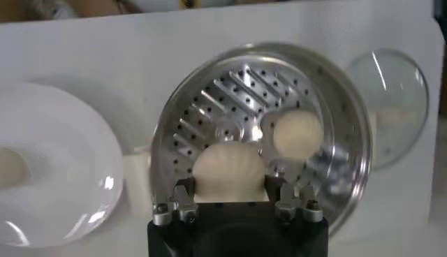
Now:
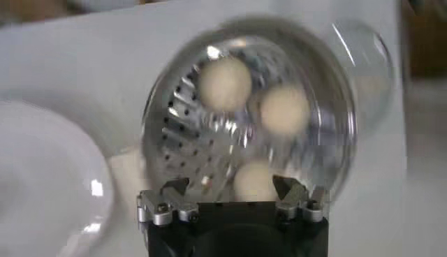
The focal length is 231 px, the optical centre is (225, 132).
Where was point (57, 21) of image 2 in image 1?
[98, 20]
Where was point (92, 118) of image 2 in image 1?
[115, 112]
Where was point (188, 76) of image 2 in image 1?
[207, 88]
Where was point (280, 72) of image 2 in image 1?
[299, 96]
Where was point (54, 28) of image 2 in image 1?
[94, 26]
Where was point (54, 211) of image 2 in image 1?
[69, 192]
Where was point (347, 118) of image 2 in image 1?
[362, 152]
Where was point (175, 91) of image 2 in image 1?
[192, 101]
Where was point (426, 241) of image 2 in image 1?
out of view
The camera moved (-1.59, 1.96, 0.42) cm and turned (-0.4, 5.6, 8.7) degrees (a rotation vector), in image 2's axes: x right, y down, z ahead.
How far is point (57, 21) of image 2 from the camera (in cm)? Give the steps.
Same point in image 1: (98, 20)
Lens distortion: small
Corrected for the turn = (98, 20) rotated by (0.4, -5.6, -8.7) degrees = (49, 34)
Shift in y = 34 - 21 = 13 px
Pixels from centre = 34 - 132 = -98 px
Depth = (focal length * move down - pixels from centre * move ahead) / shift = (231 * 1.96 - (-98) * 0.42) / 13 = (452.76 - (-41.16)) / 13 = 493.92 / 13 = 38.0 cm
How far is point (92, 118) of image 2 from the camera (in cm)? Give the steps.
Same point in image 1: (115, 112)
Lens distortion: small
Corrected for the turn = (115, 112) rotated by (0.4, -5.6, -8.7) degrees = (84, 129)
Shift in y = 129 - 118 = 11 px
Pixels from centre = 129 - 132 = -3 px
Depth = (focal length * move down - pixels from centre * move ahead) / shift = (231 * 1.96 - (-3) * 0.42) / 11 = (452.76 - (-1.26)) / 11 = 454.02 / 11 = 41.3 cm
